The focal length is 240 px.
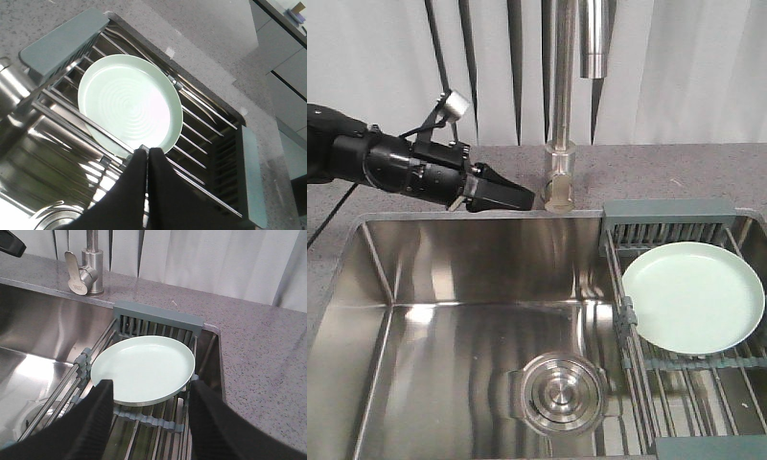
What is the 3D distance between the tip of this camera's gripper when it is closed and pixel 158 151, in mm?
13

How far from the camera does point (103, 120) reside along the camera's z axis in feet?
1.177

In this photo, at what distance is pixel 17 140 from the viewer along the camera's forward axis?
32.4cm

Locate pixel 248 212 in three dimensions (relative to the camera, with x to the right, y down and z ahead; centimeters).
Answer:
(13.7, 14.9, 32.8)

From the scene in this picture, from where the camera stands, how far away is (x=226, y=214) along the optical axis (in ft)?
1.133

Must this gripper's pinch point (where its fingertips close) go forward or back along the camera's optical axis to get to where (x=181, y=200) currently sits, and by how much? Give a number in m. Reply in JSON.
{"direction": "back", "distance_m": 0.049}

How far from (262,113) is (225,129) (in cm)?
13.2

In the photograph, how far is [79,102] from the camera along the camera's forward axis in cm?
33.5

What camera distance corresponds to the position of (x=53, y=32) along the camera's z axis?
31.4 cm

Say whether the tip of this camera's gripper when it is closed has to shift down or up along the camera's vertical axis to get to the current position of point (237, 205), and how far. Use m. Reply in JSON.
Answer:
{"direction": "down", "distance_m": 0.118}

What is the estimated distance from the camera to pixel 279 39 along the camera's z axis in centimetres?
202.1

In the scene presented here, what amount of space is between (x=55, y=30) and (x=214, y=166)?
1.175 feet

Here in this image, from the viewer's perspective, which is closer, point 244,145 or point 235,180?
point 235,180

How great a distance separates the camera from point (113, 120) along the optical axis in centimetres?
37.0

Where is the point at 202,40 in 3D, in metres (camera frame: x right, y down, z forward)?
(0.140, -0.167, 0.618)

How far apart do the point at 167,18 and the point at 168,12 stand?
31 millimetres

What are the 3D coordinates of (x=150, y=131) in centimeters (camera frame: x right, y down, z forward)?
(0.2, 4.4, 39.9)

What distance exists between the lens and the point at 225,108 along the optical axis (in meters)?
0.498

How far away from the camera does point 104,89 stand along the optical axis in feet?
1.268

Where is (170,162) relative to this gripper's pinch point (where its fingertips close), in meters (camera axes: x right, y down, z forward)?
(0.038, 0.071, 0.290)

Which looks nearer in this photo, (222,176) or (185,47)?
(222,176)

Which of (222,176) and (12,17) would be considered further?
(222,176)

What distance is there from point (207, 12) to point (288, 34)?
1.554 metres

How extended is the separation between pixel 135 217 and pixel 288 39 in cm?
233.6

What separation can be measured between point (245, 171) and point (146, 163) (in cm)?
33.7

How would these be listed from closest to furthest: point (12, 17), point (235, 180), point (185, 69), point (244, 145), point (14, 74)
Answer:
point (14, 74), point (12, 17), point (235, 180), point (244, 145), point (185, 69)

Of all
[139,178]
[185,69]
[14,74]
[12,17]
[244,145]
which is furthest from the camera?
[185,69]
